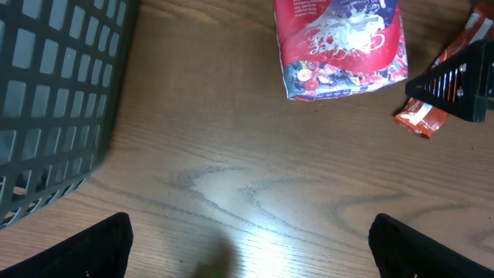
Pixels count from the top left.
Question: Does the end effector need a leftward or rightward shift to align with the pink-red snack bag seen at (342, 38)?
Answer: right

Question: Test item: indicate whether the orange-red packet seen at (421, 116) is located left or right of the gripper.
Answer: right

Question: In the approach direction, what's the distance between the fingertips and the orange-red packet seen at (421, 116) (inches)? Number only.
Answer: 8.4

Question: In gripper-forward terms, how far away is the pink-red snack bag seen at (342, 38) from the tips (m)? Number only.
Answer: 0.212

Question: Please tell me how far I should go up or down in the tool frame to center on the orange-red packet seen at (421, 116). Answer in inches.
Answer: 1.4 down

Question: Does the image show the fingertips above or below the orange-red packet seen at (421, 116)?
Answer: below

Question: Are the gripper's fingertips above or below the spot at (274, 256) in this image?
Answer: above

